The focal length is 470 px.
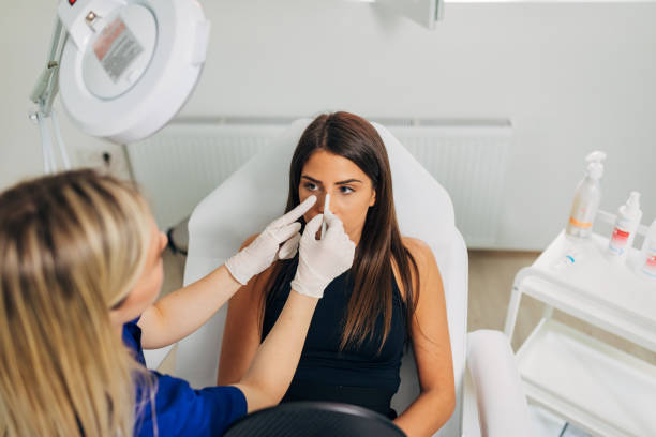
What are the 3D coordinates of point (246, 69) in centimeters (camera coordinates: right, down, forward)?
(-35, -64, 204)

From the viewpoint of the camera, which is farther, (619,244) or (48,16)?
(48,16)

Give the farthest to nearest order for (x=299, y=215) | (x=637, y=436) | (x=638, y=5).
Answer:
1. (x=638, y=5)
2. (x=637, y=436)
3. (x=299, y=215)

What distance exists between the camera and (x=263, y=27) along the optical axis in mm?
1939

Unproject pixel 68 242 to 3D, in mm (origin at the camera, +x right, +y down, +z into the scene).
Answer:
(-298, 28, 542)

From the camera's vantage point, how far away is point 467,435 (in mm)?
1036

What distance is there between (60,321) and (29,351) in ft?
0.18

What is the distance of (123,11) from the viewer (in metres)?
0.72

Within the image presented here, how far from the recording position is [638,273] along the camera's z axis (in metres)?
1.35

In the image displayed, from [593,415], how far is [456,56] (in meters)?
1.37

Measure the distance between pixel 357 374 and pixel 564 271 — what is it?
0.68m

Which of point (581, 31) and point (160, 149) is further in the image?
point (160, 149)

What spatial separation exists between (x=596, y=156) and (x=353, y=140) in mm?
755

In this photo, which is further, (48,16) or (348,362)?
(48,16)

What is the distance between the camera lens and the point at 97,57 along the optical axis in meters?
0.73

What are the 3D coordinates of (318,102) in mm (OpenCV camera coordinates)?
(-40, -513, 2086)

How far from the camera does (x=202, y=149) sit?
215 cm

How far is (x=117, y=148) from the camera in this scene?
2.26 meters

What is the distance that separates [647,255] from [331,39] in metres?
1.36

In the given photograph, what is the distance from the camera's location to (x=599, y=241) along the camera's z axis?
1495 millimetres

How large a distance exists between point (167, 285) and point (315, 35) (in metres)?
1.37

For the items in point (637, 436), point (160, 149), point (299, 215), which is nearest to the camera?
point (299, 215)

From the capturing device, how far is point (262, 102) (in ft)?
6.93
